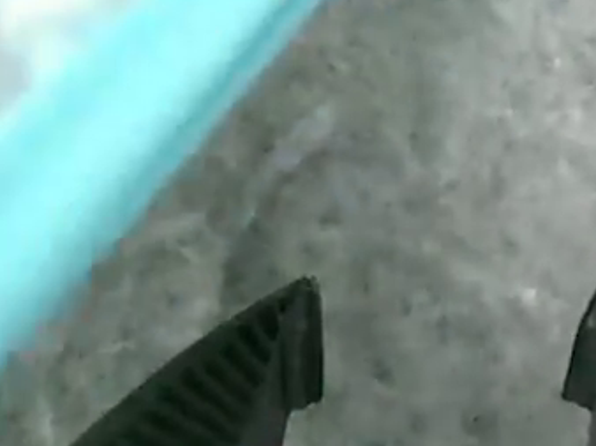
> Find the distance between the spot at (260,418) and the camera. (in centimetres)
From the viewpoint of this photo, the spot at (260,418) is 10.5cm away.
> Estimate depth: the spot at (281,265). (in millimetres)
From the viewpoint of this photo, the spot at (281,265) is 148mm away.
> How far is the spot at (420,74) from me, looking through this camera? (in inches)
From where the picture was taken, the spot at (420,74) is about 6.1in away.
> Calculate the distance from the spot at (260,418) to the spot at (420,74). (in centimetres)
Straight-line distance, the spot at (260,418) to the spot at (420,74): 7.9cm.
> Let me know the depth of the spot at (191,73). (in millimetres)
The range from the camera to the spot at (191,73) is 105mm.
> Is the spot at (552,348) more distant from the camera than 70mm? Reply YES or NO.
YES.
